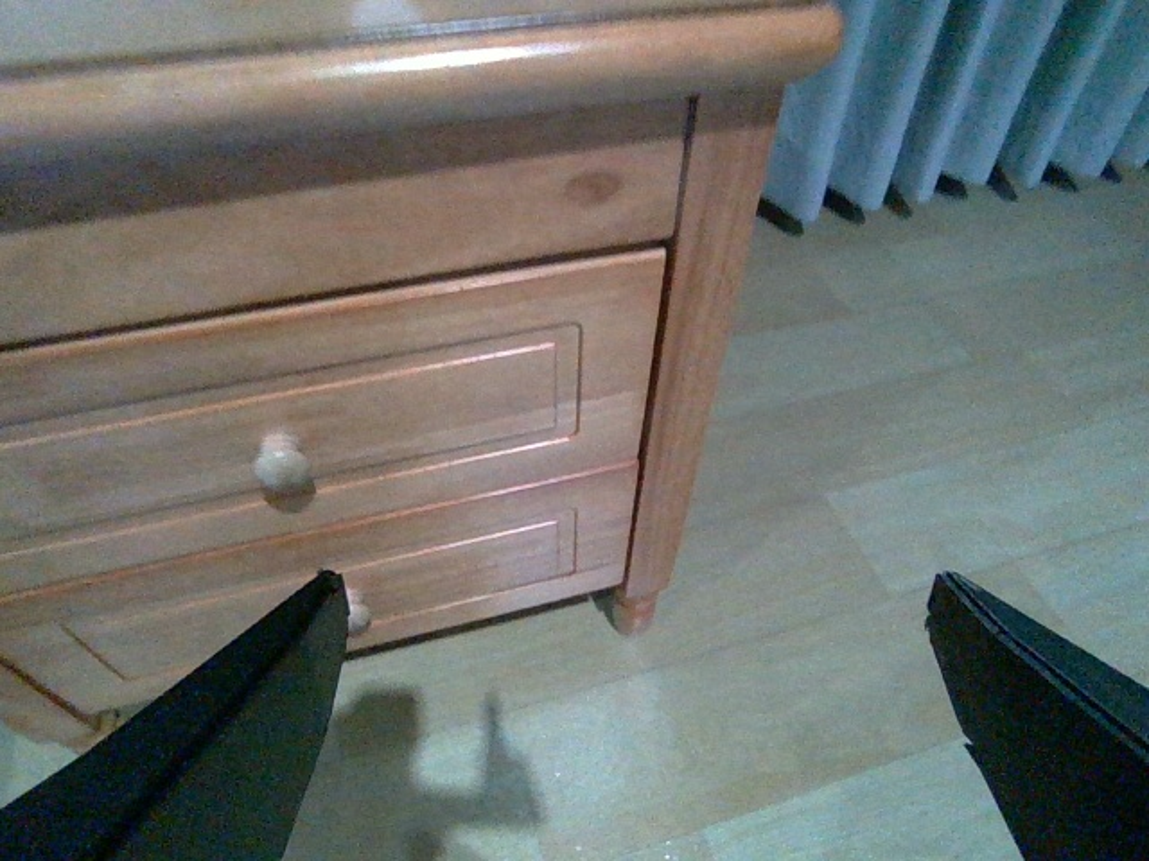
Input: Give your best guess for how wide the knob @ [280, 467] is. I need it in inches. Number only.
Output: 0.9
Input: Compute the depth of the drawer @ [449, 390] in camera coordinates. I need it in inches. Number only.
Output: 13.2
